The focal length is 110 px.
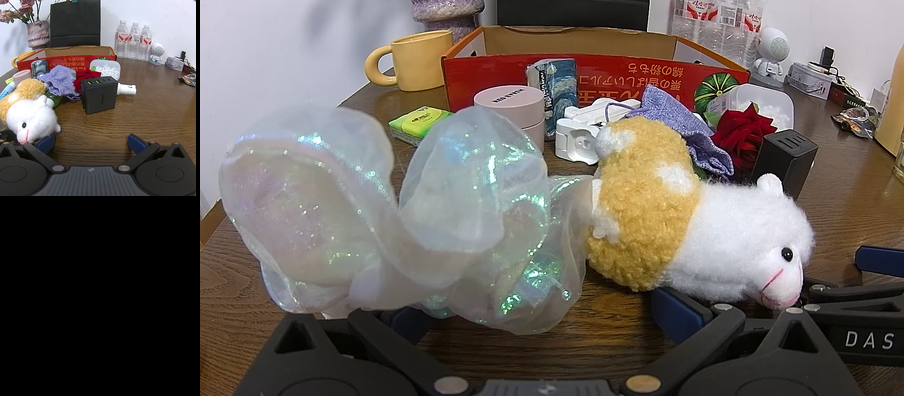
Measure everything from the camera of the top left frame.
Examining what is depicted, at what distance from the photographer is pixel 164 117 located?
194 mm

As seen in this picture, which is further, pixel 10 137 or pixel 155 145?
pixel 10 137

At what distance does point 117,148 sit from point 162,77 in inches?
14.85

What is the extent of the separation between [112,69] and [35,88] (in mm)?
155

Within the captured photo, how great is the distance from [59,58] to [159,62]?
0.60 metres

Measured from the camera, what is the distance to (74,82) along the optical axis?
0.22 meters

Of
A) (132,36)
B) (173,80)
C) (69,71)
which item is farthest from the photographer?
(132,36)

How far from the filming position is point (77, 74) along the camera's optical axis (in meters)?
0.21

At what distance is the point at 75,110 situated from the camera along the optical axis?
20.1 centimetres

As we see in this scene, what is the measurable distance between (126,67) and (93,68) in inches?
10.19

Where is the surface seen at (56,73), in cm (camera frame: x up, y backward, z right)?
(5.3, -22.4, -8.8)

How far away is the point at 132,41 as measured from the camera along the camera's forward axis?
1.737ft

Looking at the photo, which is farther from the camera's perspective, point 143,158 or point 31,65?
point 31,65

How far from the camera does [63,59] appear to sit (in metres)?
0.29

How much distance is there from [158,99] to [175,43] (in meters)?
0.57

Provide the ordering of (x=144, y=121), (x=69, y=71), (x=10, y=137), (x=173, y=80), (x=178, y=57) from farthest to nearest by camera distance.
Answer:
(x=178, y=57), (x=173, y=80), (x=69, y=71), (x=144, y=121), (x=10, y=137)

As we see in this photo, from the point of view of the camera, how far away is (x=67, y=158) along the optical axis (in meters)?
0.12

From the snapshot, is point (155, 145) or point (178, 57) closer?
point (155, 145)

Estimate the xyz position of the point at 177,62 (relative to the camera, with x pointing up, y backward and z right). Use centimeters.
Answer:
(22.5, -52.9, 47.7)

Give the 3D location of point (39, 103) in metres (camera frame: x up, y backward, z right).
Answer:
(-0.005, -0.123, -0.070)

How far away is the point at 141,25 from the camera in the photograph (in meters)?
0.51

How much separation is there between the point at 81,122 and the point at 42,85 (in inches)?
3.70

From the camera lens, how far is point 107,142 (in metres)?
0.15
